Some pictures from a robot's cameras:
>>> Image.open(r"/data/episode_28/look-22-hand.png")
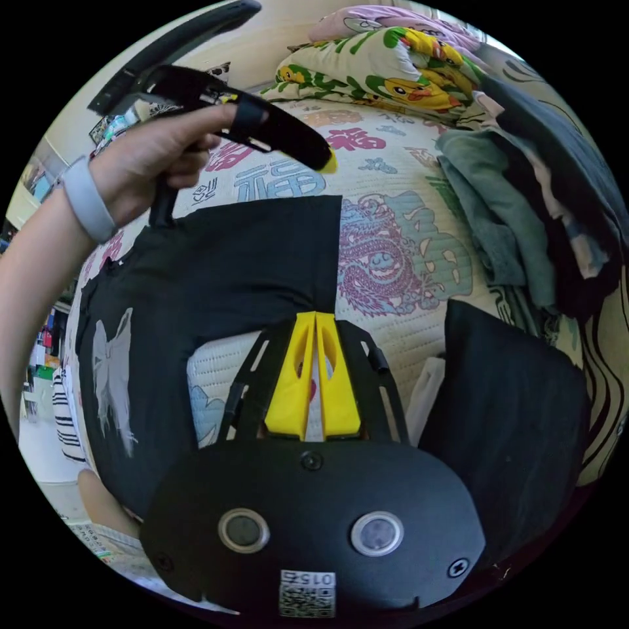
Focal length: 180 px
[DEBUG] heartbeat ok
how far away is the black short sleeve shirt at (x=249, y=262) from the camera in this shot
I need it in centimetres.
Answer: 24.2 centimeters
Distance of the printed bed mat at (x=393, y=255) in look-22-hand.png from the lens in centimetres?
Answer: 22.3 centimeters
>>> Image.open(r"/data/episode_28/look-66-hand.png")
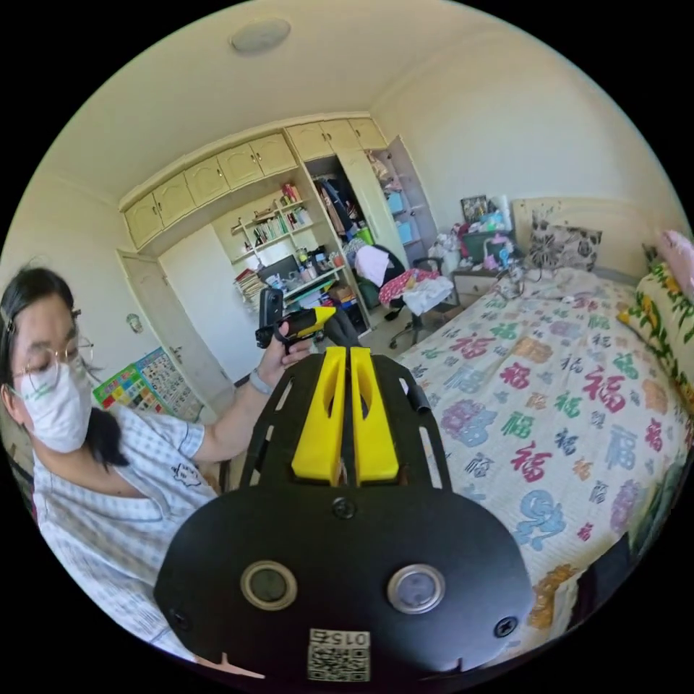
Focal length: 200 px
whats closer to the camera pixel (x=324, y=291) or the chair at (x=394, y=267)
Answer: the chair at (x=394, y=267)
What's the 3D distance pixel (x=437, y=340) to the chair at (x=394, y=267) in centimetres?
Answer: 126.6 centimeters
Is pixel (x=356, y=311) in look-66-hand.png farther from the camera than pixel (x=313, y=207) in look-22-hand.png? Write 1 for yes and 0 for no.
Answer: 1
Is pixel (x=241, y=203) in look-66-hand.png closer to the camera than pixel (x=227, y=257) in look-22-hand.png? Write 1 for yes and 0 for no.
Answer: 0
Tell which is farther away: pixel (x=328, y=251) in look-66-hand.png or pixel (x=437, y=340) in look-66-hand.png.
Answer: pixel (x=328, y=251) in look-66-hand.png
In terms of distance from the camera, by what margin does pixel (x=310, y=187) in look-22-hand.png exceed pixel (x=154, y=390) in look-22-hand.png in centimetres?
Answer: 5.3 centimeters
